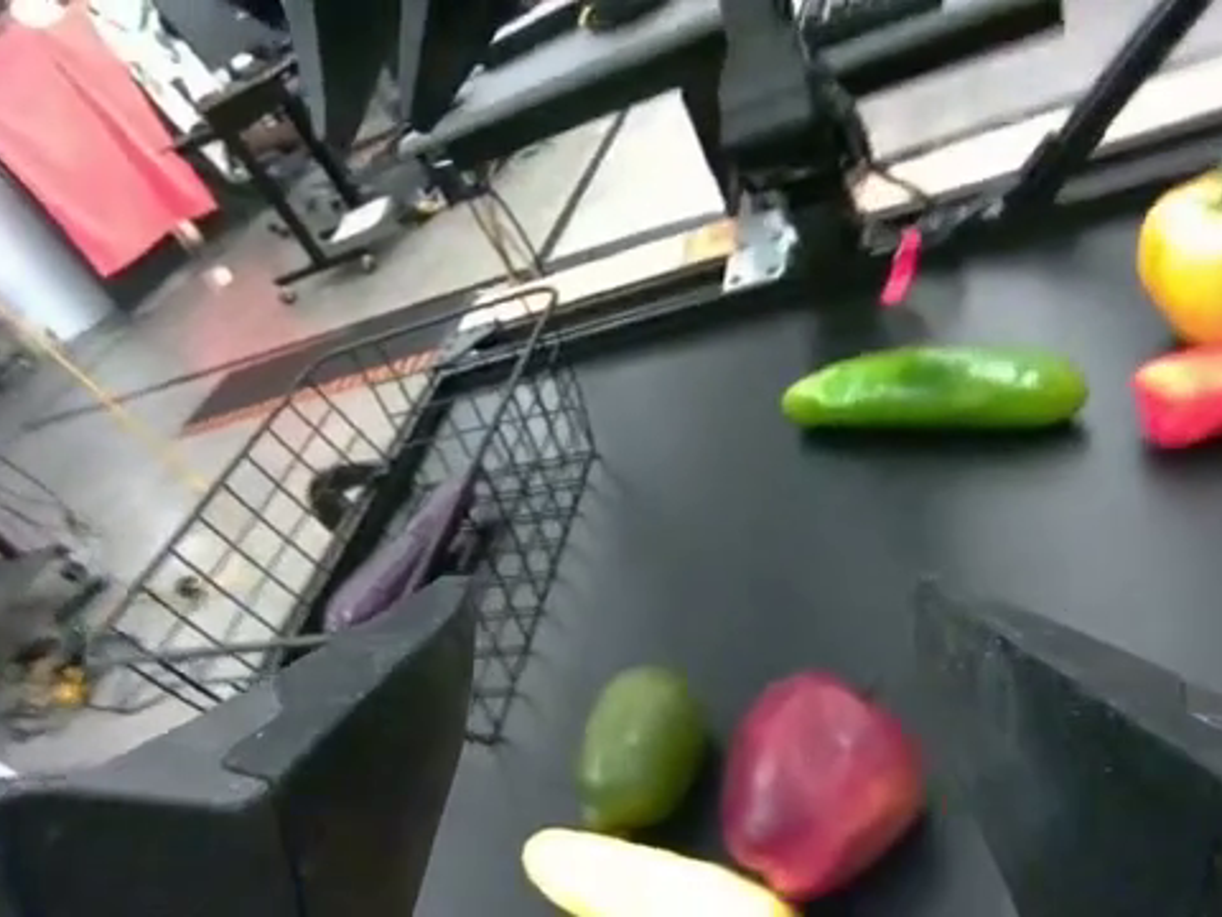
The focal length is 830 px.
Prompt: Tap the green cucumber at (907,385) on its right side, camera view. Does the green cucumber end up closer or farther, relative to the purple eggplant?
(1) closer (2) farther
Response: (1)

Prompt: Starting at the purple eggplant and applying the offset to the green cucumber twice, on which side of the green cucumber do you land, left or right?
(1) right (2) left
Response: (1)

